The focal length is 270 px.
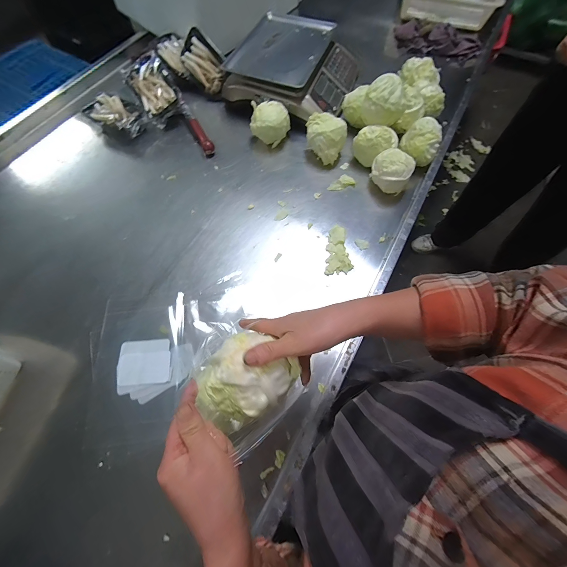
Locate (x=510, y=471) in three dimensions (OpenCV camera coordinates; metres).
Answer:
(0.140, 0.116, 0.166)

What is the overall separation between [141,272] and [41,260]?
0.249 metres

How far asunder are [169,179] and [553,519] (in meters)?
0.835

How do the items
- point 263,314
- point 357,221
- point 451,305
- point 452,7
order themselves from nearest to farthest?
point 451,305
point 263,314
point 357,221
point 452,7

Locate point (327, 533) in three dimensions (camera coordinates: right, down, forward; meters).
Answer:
(0.035, 0.199, 0.214)

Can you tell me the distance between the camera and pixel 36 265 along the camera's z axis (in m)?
0.628

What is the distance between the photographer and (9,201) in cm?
70.6

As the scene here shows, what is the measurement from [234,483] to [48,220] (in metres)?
0.782

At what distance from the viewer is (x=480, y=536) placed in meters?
0.157

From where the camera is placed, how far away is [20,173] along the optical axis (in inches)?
29.30

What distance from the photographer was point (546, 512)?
0.464 ft

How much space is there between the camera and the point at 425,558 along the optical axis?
0.546 feet

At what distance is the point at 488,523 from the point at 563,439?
0.220ft

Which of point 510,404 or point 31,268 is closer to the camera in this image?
point 510,404

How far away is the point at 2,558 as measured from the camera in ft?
1.464

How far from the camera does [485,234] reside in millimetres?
1604

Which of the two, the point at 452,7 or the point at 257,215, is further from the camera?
the point at 452,7

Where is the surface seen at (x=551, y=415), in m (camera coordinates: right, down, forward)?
(0.176, 0.087, 0.177)

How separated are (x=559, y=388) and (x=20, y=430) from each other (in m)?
0.814

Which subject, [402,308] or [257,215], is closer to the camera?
[402,308]

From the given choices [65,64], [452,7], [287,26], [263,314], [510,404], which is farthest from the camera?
[65,64]

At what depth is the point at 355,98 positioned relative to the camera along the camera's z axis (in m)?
0.719

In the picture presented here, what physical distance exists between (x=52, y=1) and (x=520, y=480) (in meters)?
2.923
